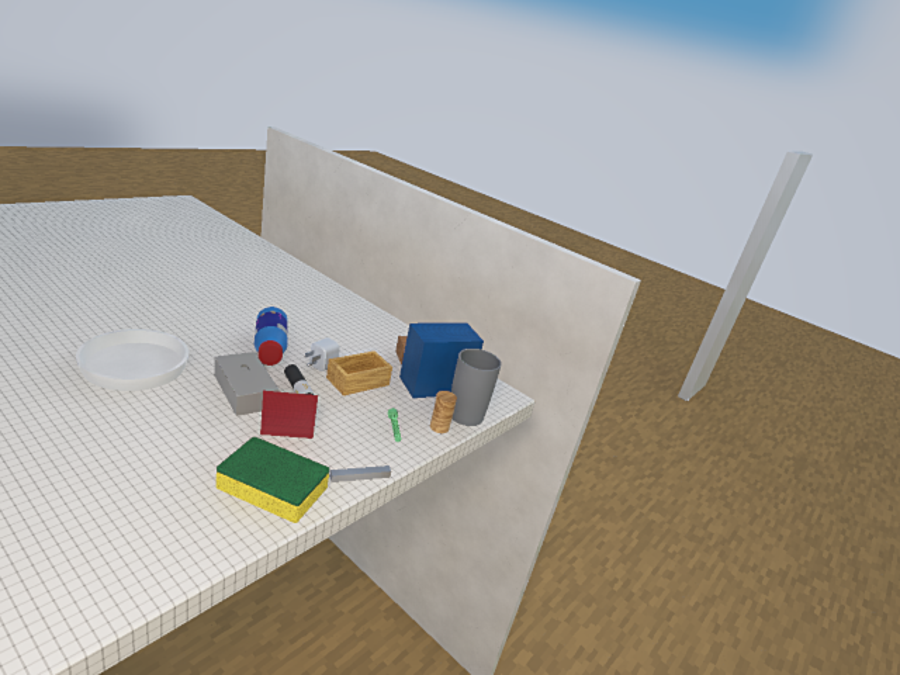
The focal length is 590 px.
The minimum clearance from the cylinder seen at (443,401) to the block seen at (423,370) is 2.0 inches.
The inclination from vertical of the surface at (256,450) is 90 deg.
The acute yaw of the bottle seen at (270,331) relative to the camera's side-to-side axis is 76 deg.
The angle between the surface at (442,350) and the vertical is 0 deg.
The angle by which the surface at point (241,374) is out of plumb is 86 deg.
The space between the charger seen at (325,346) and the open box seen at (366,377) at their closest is 0.4 inches.
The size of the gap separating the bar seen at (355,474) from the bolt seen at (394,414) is 1.9 inches.
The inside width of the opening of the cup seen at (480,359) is 1.9 inches.
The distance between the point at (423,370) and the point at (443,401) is 2.9 inches.
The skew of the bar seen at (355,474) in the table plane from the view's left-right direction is 20 deg.
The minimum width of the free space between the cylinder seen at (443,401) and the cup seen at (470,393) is 0.5 inches.
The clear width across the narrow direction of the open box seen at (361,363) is 1.4 inches.
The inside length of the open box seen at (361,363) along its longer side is 2.4 inches.
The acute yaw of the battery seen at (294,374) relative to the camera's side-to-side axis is 59 deg.
